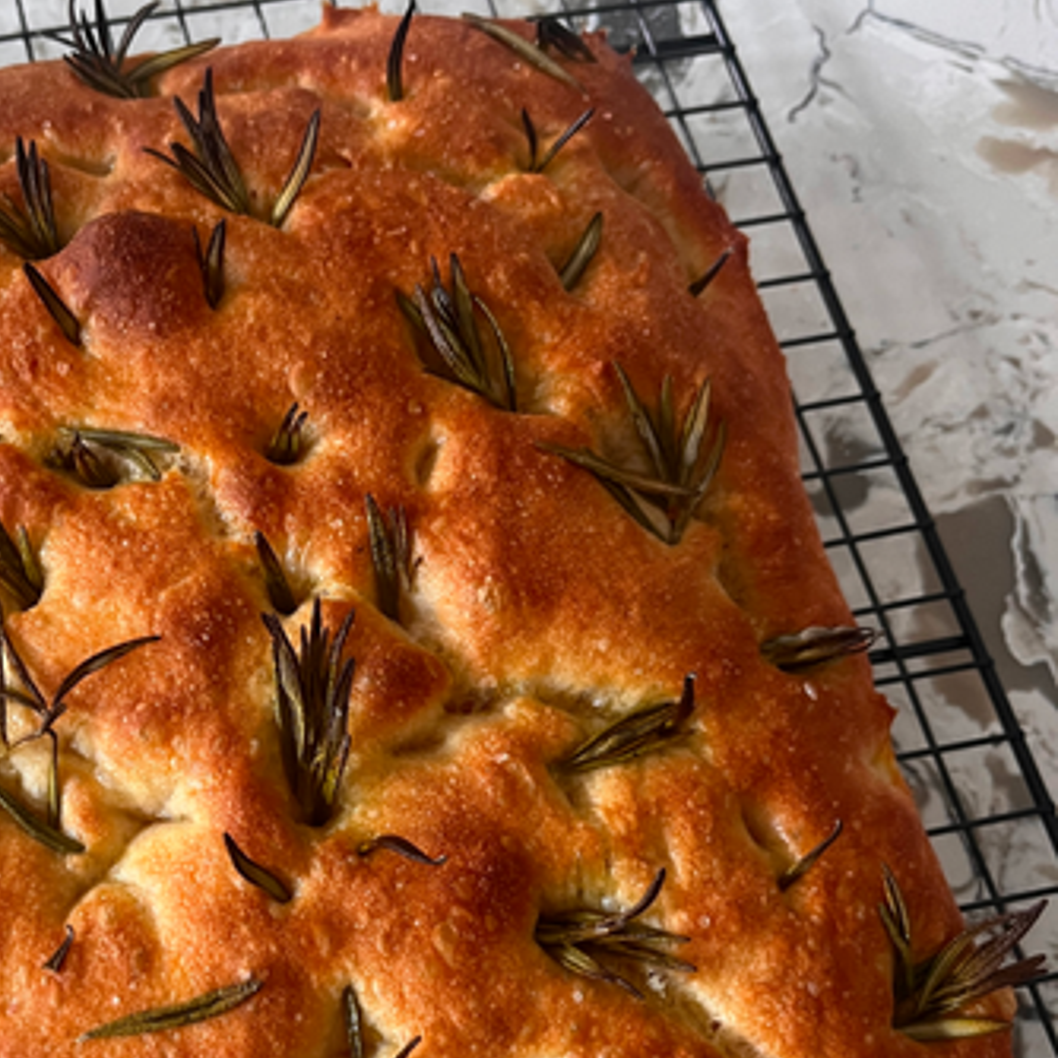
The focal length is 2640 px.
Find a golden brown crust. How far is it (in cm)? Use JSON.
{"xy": [197, 926], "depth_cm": 47.1}
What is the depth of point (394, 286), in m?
0.523
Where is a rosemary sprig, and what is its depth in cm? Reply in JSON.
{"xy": [312, 711], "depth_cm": 47.6}
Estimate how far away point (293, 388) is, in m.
0.512
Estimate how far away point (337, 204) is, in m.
0.529
